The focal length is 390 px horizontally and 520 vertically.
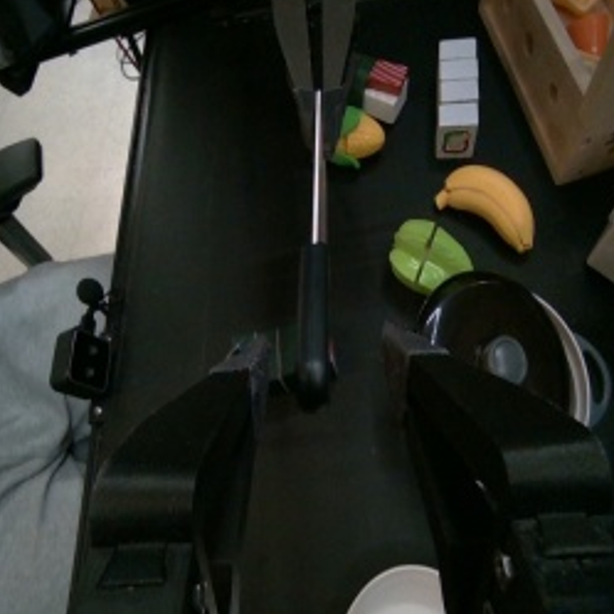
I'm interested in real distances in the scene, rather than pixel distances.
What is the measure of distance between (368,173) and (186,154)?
0.200m

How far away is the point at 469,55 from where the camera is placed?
1.116 ft

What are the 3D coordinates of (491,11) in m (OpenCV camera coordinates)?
(0.182, -0.218, 0.375)

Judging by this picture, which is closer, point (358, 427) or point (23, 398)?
point (358, 427)

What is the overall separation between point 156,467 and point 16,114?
198.9cm

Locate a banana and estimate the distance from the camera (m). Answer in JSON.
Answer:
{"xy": [482, 205], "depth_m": 0.314}

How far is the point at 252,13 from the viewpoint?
1.580 feet

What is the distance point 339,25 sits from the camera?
24.1 cm

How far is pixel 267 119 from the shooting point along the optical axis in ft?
1.353

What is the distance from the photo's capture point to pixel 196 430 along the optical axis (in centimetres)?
8.9

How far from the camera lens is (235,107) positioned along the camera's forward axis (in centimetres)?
42.8

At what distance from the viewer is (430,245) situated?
0.982 feet

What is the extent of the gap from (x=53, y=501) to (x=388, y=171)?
548 mm

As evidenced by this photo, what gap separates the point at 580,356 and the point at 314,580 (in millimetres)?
211

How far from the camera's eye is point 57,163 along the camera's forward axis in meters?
1.427

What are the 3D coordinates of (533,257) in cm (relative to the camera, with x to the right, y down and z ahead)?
(18.3, -3.0, 31.0)

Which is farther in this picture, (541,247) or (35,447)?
(35,447)

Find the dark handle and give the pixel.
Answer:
[311,321]
